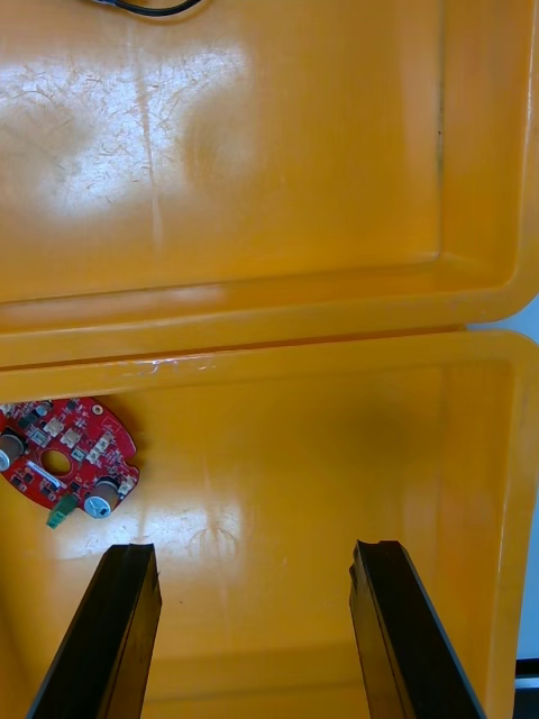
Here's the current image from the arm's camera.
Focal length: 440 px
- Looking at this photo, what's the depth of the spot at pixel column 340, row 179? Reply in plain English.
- Around 23.2 cm.
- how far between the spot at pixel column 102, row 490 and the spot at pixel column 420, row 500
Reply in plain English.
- Roughly 19.9 cm.
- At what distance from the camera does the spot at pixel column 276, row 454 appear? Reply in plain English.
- Somewhere near 27.4 cm.
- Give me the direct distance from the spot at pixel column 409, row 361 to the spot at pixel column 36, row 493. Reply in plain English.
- It's about 23.7 cm.
